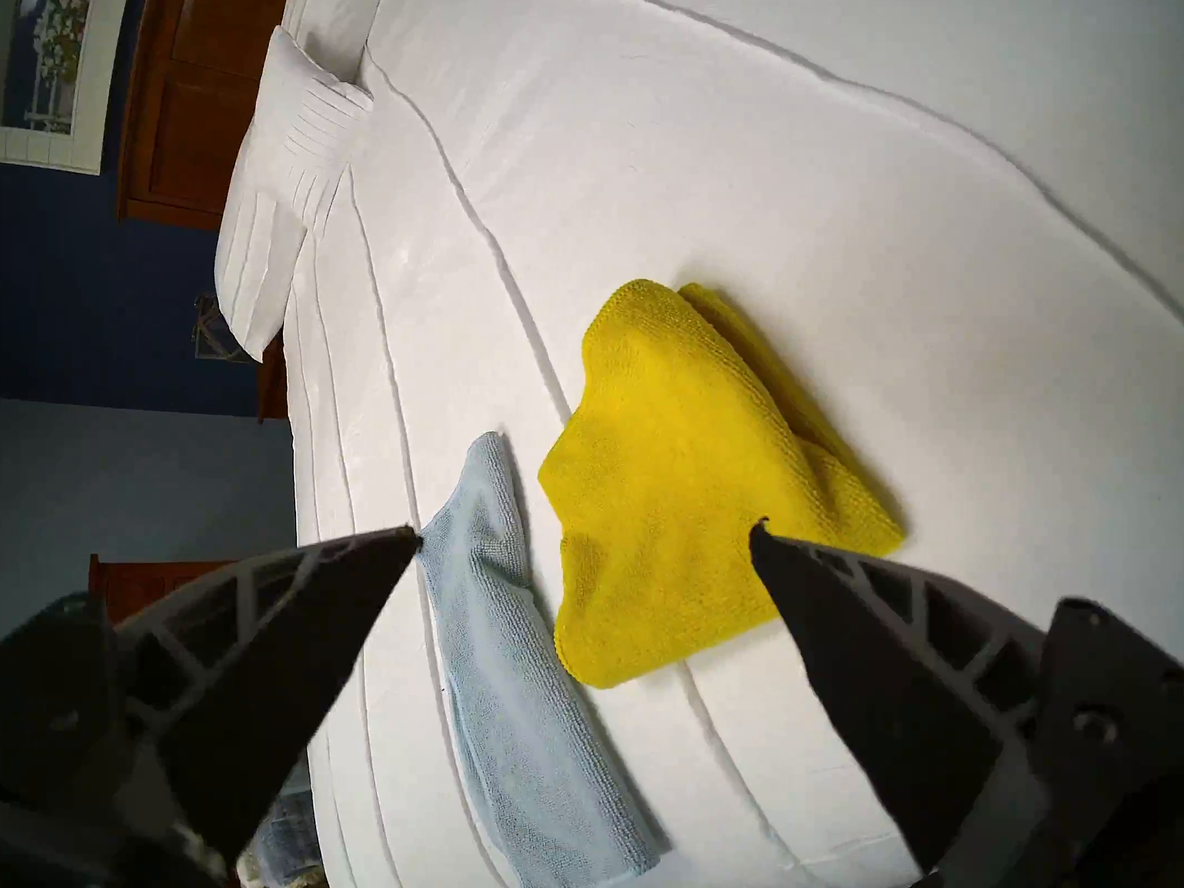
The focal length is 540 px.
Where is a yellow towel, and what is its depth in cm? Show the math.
Pixel: (695, 439)
Edges: (584, 337), (749, 628)
Size in the image = sqrt((749 - 584)^2 + (628 - 337)^2) = 335 px
True size: about 13.1 cm
Depth = focal length * true size / size in the image = 540 * 13.1 / 335 = 21.1 cm
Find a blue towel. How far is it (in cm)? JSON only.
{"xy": [547, 793], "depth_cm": 26.8}
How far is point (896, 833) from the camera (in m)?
0.152
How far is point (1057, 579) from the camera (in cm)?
12.7
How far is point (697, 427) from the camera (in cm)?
20.2
